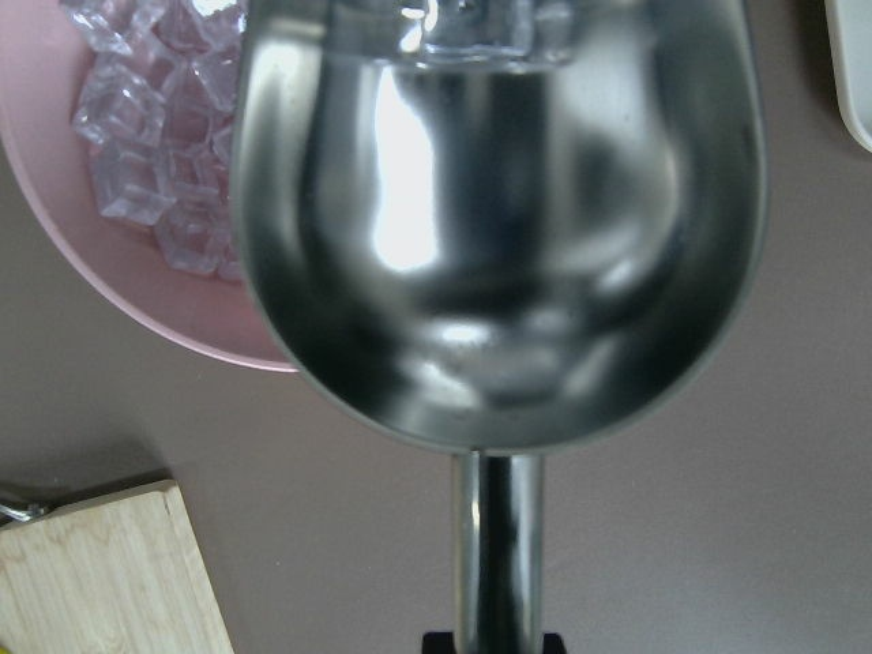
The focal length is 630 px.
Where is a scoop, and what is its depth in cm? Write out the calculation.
Location: (497, 232)
Edges: (273, 327), (722, 327)
Size in pixels = 722 - 273 = 449 px
Actual size ≈ 8.7 cm
Distance from the camera = focal length · actual size / size in pixels = 630 · 8.7 / 449 = 12.2 cm
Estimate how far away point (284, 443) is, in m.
0.308
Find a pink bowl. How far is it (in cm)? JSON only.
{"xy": [210, 316], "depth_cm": 22.4}
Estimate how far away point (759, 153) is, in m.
0.124
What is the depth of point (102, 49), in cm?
22.4
